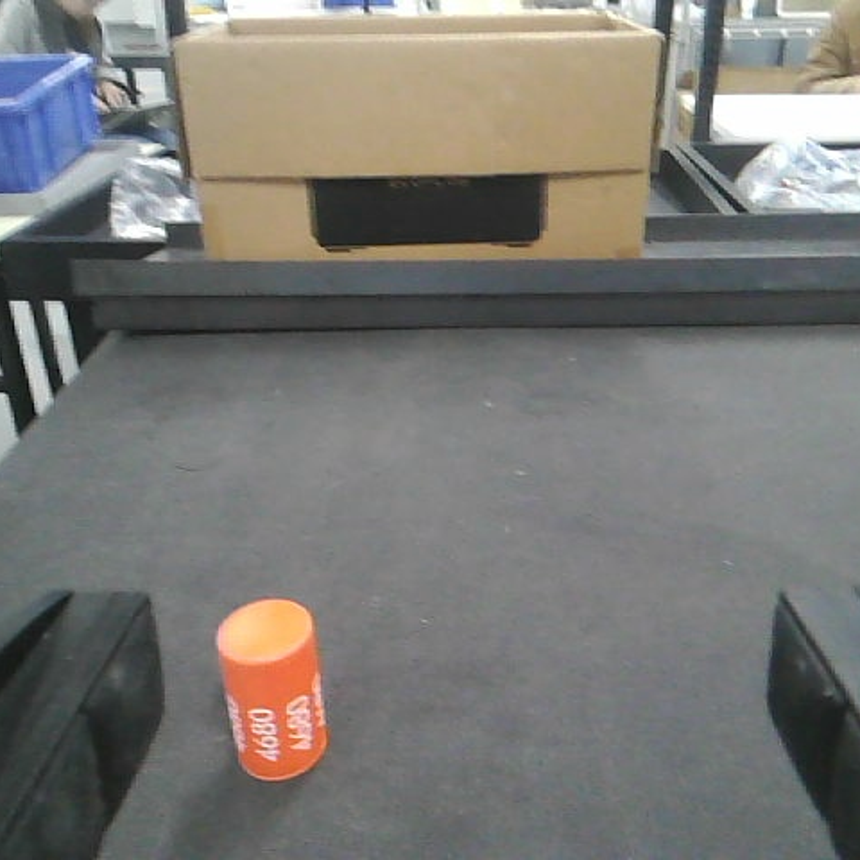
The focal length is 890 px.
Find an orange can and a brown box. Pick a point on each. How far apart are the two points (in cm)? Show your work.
Orange can: at (267, 640), depth ≈ 42.6 cm
Brown box: at (352, 135), depth ≈ 87.1 cm
Offset in the image plane ≈ 37.2 cm
Depth offset = 87.1 - 42.6 = 44.5 cm
Total distance = sqrt(offset in the image plane^2 + depth offset^2) = sqrt(37.2^2 + 44.5^2) = 58.0 cm
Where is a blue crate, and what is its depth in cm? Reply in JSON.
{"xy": [0, 124], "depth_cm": 141.3}
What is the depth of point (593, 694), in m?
0.498
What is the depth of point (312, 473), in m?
0.704
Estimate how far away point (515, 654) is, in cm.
52.6
